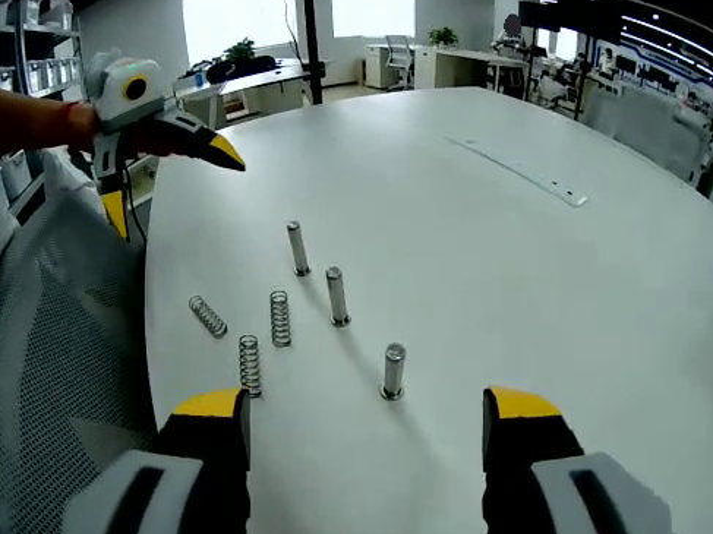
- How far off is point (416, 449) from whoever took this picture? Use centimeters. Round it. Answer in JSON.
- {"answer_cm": 18}
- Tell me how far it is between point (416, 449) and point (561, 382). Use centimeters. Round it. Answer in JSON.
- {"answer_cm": 13}
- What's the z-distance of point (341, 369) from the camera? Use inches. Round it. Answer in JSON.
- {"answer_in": 9}
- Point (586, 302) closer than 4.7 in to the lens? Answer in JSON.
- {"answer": false}
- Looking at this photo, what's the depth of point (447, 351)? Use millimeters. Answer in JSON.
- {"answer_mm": 234}
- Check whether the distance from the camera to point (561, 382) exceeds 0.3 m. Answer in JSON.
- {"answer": false}
